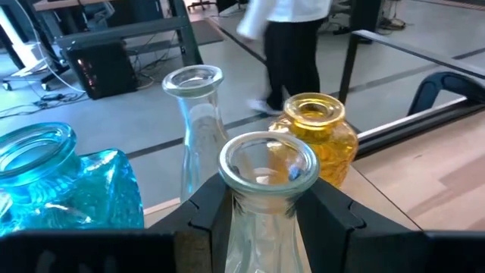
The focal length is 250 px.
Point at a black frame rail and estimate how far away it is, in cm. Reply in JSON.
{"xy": [377, 139], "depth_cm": 34.4}
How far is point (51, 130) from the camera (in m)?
0.14
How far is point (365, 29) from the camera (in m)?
3.16
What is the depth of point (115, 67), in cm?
248.1
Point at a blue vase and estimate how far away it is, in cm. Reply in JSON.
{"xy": [68, 190], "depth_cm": 13.4}
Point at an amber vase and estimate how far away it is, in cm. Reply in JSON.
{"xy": [312, 118], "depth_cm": 17.8}
